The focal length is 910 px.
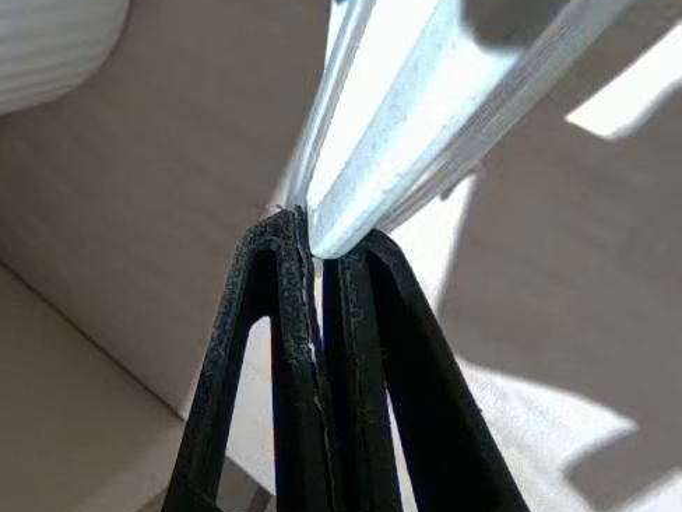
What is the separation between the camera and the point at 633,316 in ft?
0.670

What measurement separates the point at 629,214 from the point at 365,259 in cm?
9.9

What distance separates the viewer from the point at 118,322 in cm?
29.2

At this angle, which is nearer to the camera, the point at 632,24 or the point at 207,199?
the point at 632,24

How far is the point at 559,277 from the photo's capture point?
0.685ft

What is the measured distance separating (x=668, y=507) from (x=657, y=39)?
106mm

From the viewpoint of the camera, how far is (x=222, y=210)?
25.5 centimetres

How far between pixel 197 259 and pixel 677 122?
136 mm

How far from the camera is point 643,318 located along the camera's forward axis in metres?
0.203

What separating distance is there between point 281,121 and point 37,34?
6.5 cm

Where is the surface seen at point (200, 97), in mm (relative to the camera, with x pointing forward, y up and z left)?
(245, 43, 39)

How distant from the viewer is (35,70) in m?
0.228

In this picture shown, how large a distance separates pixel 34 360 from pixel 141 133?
3.38 inches

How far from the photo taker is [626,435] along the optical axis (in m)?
0.215

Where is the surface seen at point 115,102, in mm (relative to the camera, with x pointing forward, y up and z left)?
(262, 45, 67)

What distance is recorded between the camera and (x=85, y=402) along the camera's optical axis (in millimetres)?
283

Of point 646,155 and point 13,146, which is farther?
point 13,146

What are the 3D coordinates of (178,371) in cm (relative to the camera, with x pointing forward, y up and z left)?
(28.6, -3.7, 5.2)

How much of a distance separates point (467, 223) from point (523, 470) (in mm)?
65

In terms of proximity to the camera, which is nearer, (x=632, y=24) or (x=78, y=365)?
(x=632, y=24)

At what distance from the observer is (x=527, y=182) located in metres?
0.204
